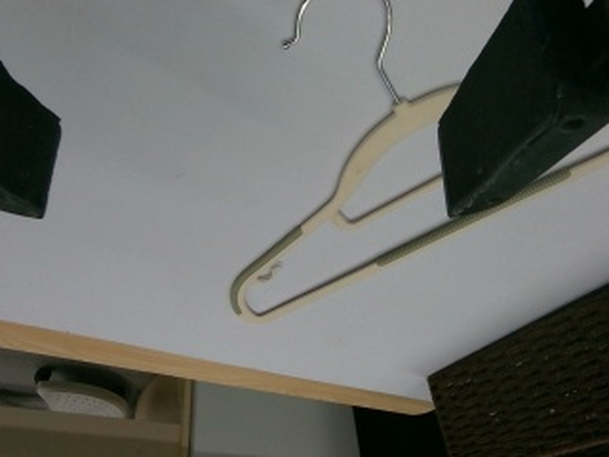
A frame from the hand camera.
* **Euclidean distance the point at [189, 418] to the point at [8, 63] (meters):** 1.43
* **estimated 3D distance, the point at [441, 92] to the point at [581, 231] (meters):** 0.20
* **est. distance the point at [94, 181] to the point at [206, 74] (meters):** 0.10
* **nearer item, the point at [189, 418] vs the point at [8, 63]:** point at [8, 63]
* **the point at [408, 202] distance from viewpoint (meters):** 0.30
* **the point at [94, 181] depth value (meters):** 0.25
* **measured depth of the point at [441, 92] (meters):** 0.23
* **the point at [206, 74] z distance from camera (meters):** 0.21
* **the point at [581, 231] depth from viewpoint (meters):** 0.34
